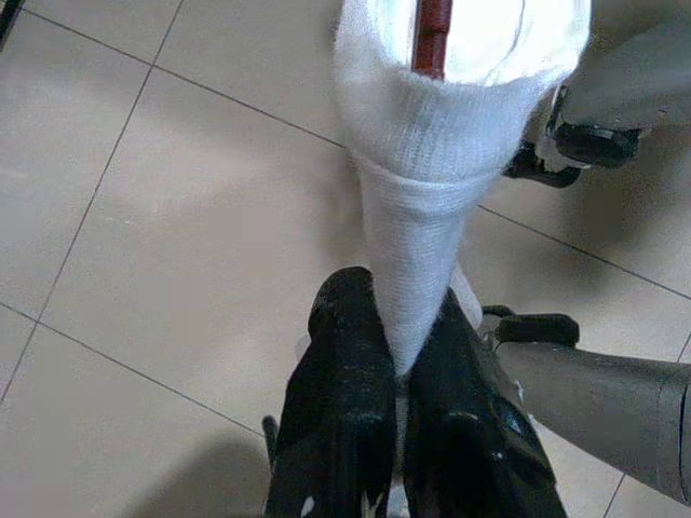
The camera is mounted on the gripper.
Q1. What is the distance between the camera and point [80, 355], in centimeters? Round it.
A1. Depth: 81 cm.

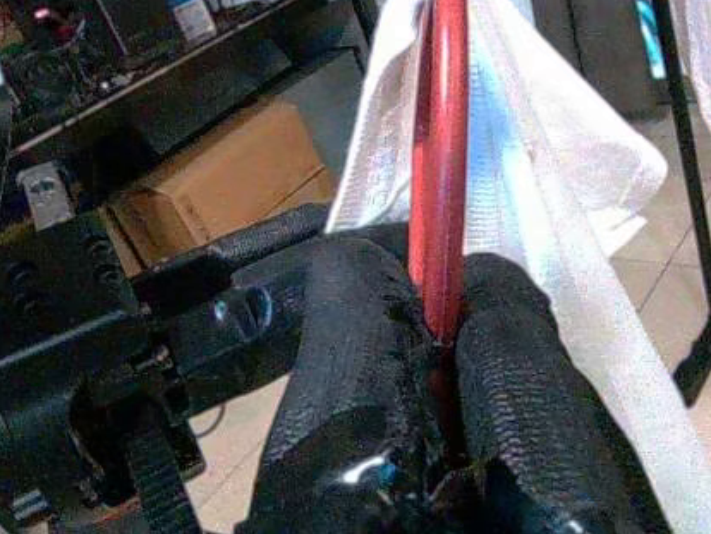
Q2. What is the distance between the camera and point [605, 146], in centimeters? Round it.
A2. Depth: 15 cm.

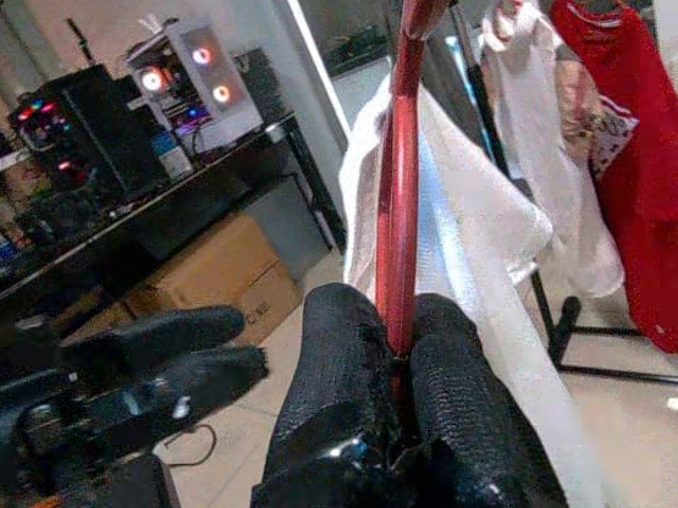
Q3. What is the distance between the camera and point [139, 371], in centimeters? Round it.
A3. Depth: 20 cm.

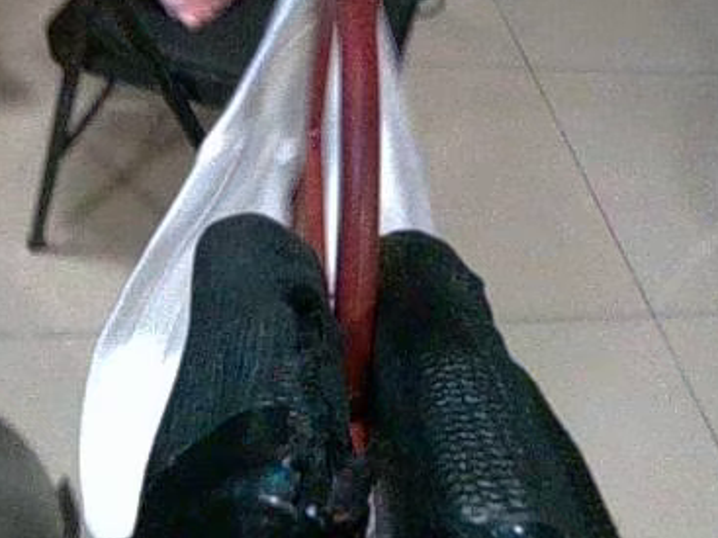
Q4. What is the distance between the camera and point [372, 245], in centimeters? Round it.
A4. Depth: 9 cm.

